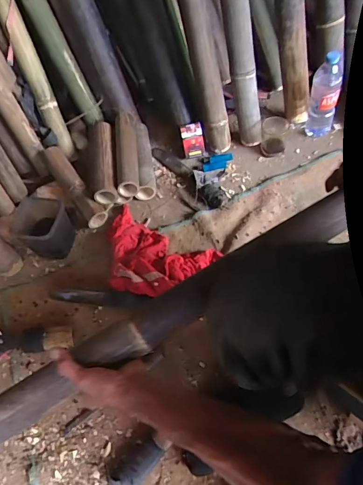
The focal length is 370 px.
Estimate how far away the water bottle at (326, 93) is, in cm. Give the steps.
Opposite edges: (333, 50), (316, 137)
Actual size ≈ 23.2 cm
Apparent size = √((333 − 316)² + (137 − 50)²) = 89 px
Distance from the camera = focal length × actual size ÷ apparent size = 370 × 23.2 ÷ 89 = 96.4 cm
